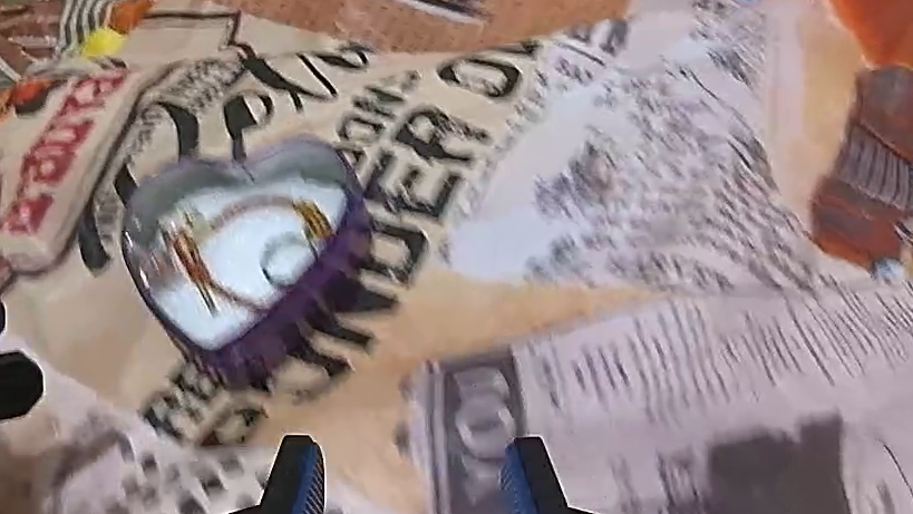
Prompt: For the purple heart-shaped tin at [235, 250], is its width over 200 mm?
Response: No.

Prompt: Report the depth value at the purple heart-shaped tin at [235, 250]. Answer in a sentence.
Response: In camera coordinates, the purple heart-shaped tin at [235, 250] has a depth of 274 mm.

